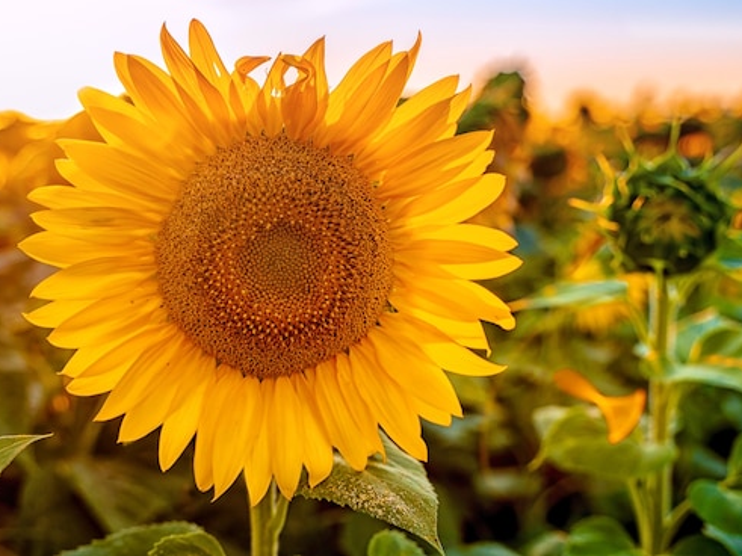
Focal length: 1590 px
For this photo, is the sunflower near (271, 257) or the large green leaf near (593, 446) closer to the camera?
The sunflower is nearer the lens.

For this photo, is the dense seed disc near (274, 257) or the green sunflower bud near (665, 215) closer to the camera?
The dense seed disc is nearer the lens.

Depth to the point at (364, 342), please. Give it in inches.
It's roughly 29.5 in from the lens.

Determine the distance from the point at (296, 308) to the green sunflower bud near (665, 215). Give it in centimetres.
It's about 28.2 cm.

